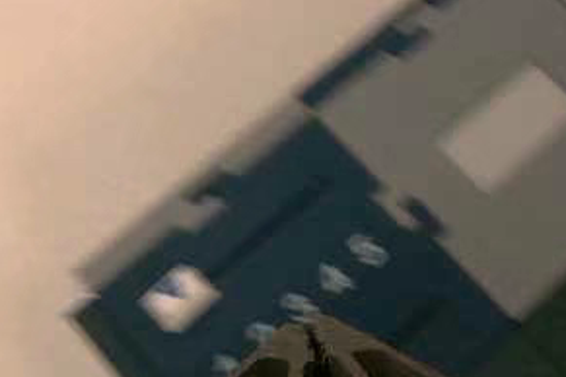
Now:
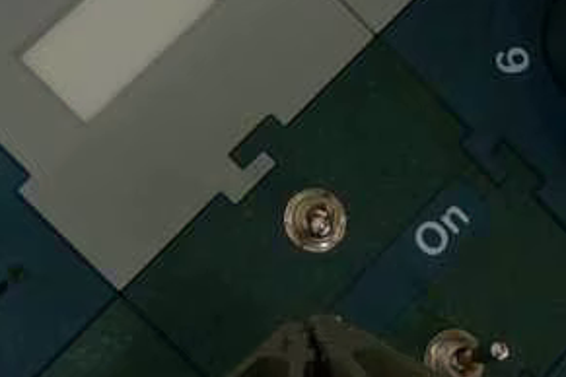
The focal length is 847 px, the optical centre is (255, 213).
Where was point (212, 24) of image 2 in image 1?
out of view
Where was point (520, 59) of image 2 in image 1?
out of view
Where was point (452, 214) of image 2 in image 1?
out of view
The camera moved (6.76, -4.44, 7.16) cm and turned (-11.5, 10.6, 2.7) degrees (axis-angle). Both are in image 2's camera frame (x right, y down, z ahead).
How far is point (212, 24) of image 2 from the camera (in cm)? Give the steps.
Match in image 1: out of view, so can't triangulate
Depth by eye ~ 22.7 cm
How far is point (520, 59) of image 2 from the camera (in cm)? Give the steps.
Match in image 1: out of view, so can't triangulate
Depth by eye ~ 23.9 cm
